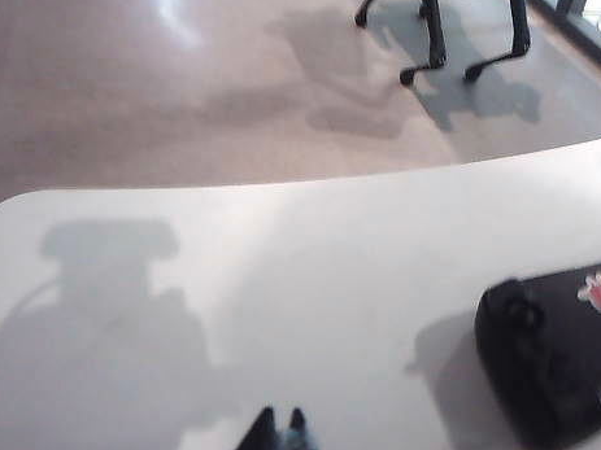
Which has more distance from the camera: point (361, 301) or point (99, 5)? Point (99, 5) is further.
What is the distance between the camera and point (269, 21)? Point (269, 21) sits about 213 cm away.
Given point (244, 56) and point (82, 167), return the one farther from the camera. Point (244, 56), it's more distant.
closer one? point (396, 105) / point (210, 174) I'd say point (210, 174).
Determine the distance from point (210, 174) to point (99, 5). About 104 cm, straight-line.
